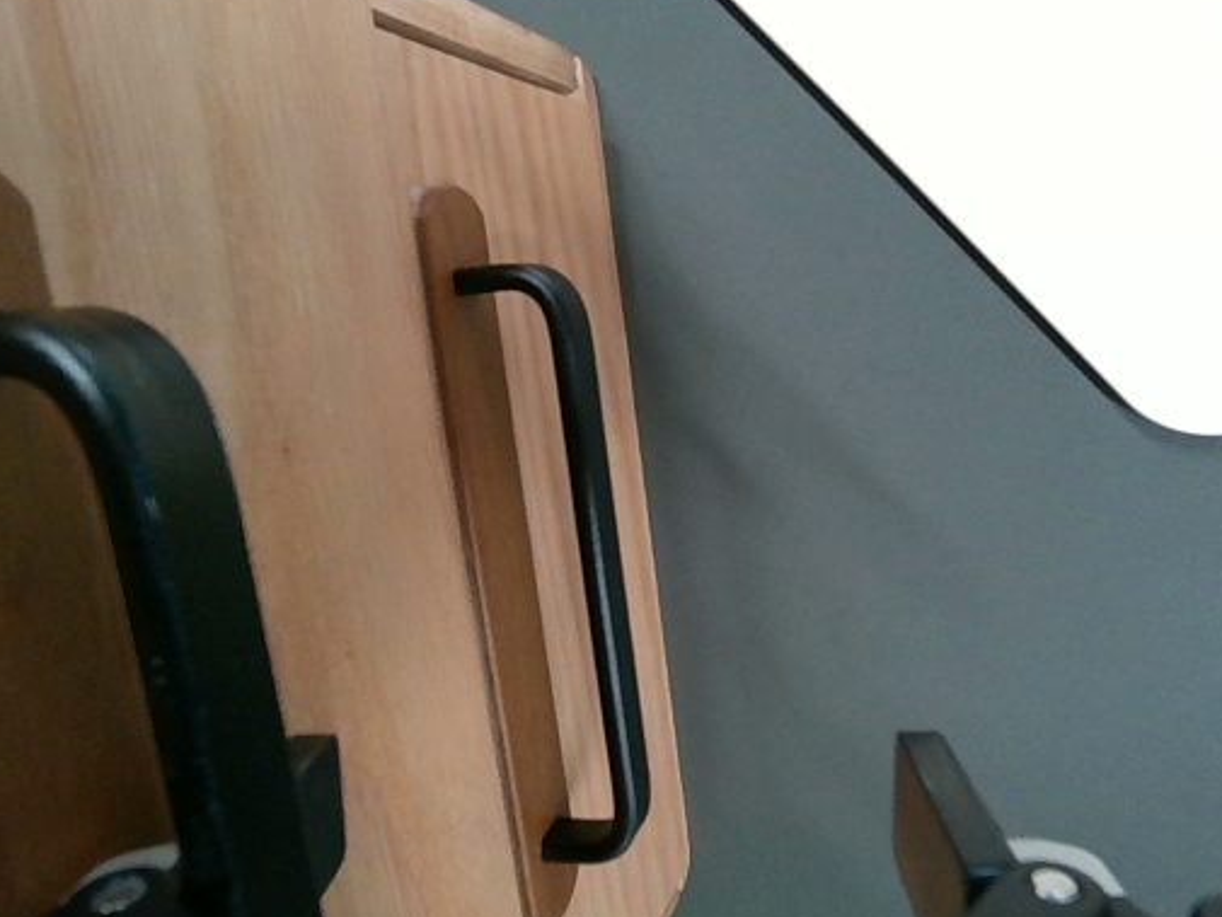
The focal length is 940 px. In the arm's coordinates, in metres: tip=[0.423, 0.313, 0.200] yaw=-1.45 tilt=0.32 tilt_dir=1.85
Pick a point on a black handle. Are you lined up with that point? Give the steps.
Black handle: pixel (574, 840)
Where the gripper would land: (821, 468)
Gap right in the picture ≈ -0.047 m
Gap up in the picture ≈ -0.080 m
Picture right, in the arm's axes = (cos(yaw), sin(yaw)) = (cos(-1.45), sin(-1.45)) = (0.121, -0.993)
Picture up, in the arm's axes = (-sin(yaw), cos(yaw)) = (0.993, 0.121)
Move = gap right × picture right + gap up × picture up = -0.047 × (0.121, -0.993) + (-0.080) × (0.993, 0.121) = (-0.085, 0.037) m
Goal = tip + move = (0.423, 0.313) + (-0.085, 0.037) = (0.338, 0.350) m
Length of the move = √((-0.085)² + 0.037²) = 0.093 m
Lined up (within 0.02 m)? 0.093 ≥ 0.02, so no
